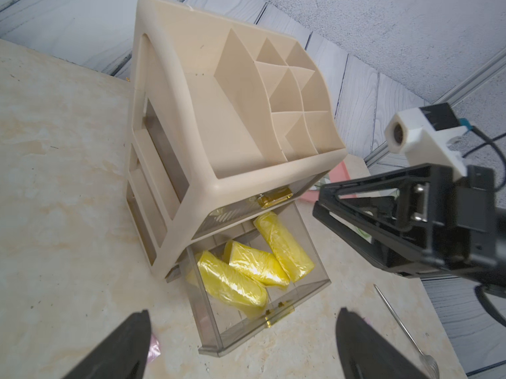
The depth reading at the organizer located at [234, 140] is twenty-two centimetres.
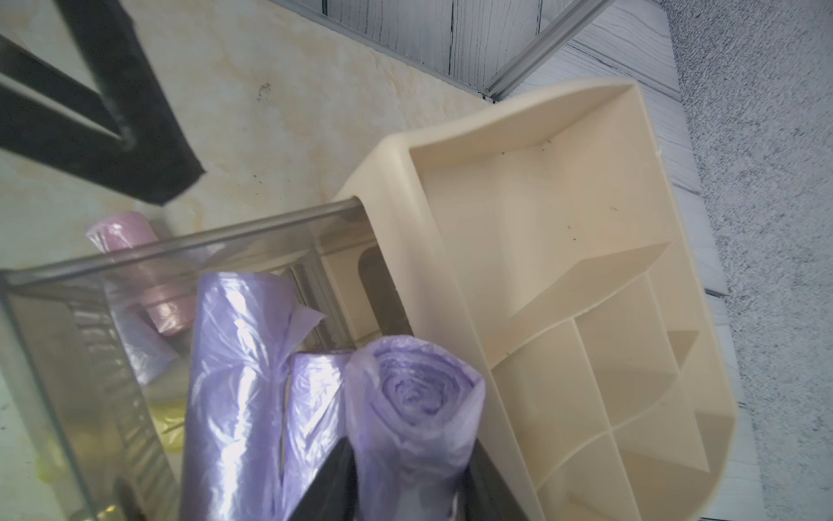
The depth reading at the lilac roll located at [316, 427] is thirteen centimetres.
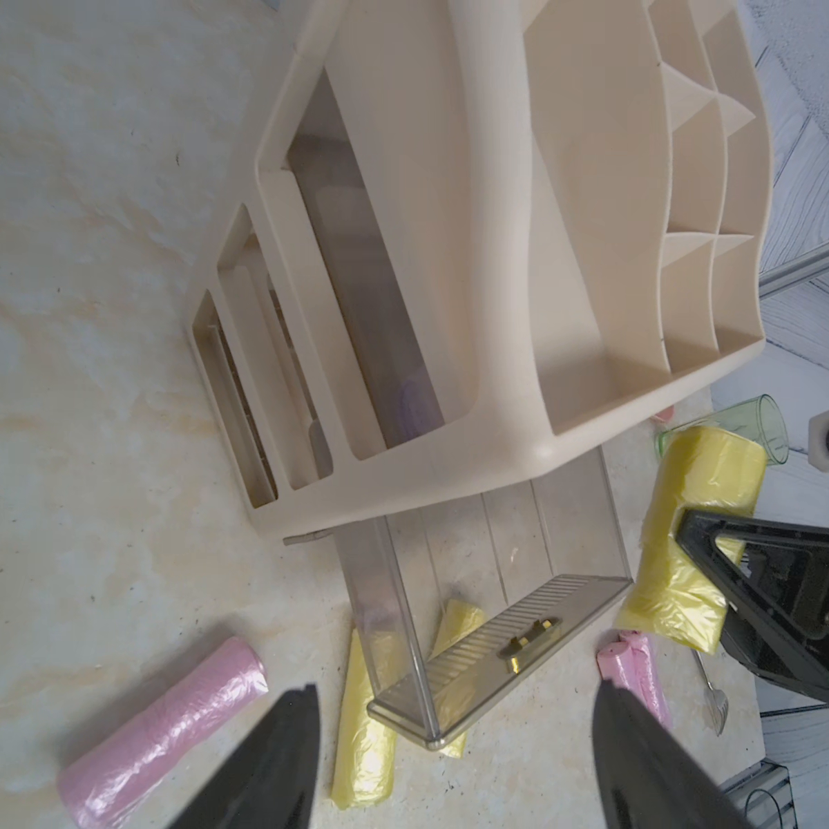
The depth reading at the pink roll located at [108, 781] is twenty-three centimetres.
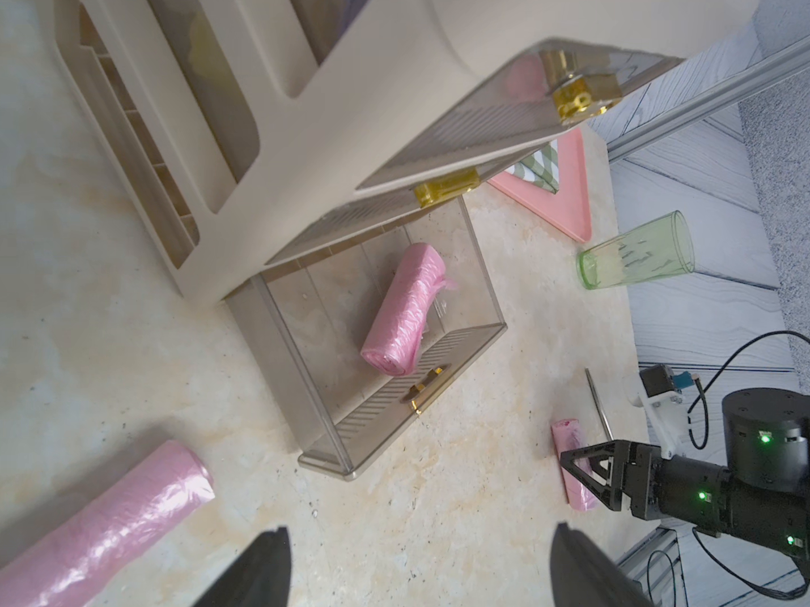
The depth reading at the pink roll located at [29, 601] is fifteen centimetres.
